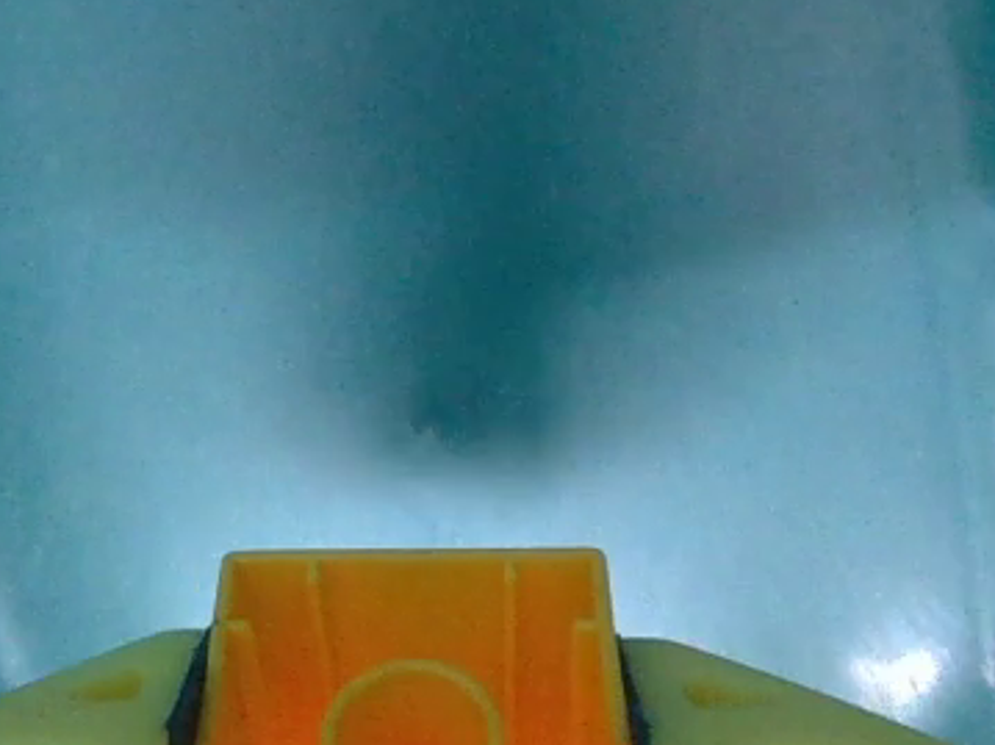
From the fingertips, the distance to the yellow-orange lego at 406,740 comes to 10 mm.
